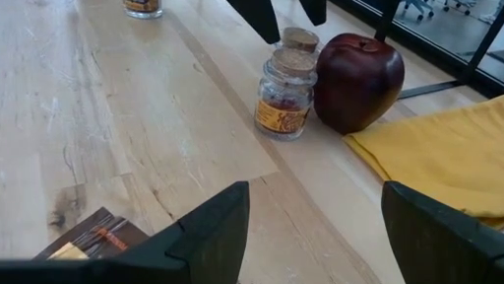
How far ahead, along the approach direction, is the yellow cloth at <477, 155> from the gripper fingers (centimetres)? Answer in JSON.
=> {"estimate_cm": 15.8}
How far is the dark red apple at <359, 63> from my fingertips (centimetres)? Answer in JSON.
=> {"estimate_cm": 14.2}
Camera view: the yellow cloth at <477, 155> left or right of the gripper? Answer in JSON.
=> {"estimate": "right"}
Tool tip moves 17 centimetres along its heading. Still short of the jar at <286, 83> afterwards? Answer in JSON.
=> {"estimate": false}
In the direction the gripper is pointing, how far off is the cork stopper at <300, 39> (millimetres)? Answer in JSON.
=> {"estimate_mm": 167}
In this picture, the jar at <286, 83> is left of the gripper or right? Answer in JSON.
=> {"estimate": "left"}
